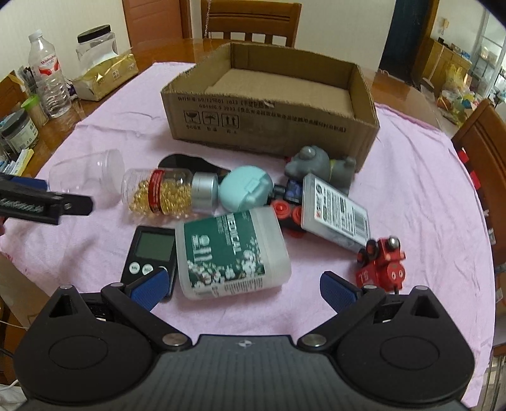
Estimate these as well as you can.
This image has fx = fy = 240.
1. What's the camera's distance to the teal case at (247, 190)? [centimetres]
Roughly 22.6 cm from the viewpoint.
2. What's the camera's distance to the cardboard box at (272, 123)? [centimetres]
Roughly 23.9 cm from the viewpoint.
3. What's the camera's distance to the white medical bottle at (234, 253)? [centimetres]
Roughly 16.9 cm from the viewpoint.
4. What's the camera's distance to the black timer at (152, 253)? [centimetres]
Roughly 20.3 cm from the viewpoint.
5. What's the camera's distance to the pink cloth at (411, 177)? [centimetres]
Roughly 27.1 cm from the viewpoint.
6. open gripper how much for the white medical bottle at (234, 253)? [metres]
Around 0.080 m, I'd say.
